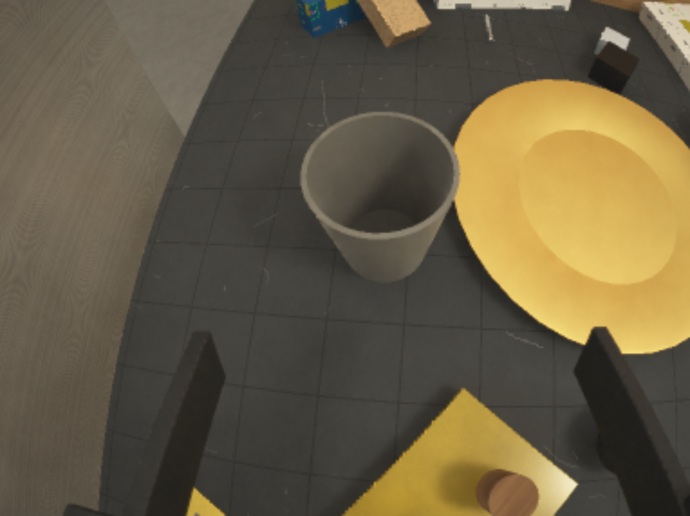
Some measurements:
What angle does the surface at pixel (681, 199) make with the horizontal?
17°
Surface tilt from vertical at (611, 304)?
76°
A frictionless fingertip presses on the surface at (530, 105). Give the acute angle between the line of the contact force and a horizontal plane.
81°
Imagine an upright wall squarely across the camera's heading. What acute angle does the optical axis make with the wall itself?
25°
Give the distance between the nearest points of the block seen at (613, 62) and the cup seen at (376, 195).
0.24 meters
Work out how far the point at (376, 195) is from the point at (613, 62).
0.28 meters
